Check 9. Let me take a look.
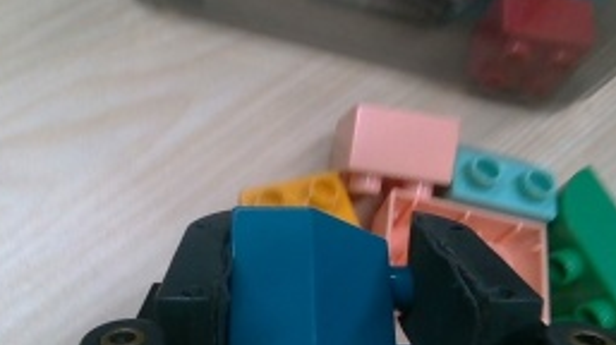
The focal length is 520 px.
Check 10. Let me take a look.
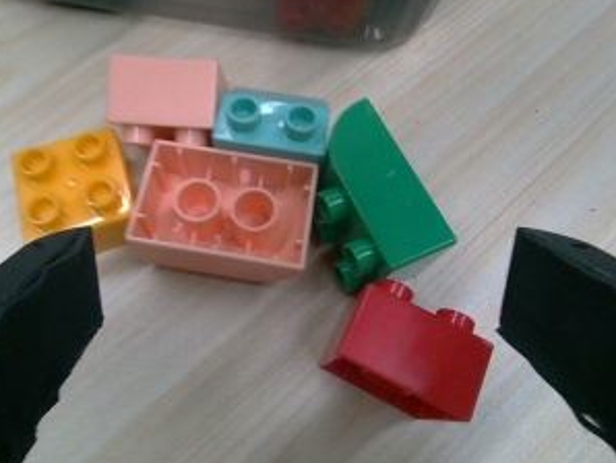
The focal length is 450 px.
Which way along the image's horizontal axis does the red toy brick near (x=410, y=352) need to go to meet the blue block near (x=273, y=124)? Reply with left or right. left
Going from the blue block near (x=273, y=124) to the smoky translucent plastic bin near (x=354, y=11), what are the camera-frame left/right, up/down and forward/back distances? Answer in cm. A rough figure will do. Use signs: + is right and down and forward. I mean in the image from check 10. +3, -5, +3
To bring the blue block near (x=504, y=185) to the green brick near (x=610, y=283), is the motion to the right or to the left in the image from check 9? right
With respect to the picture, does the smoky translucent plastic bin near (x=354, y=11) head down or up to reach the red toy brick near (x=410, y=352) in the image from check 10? down
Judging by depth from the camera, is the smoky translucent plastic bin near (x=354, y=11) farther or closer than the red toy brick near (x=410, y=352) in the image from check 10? farther
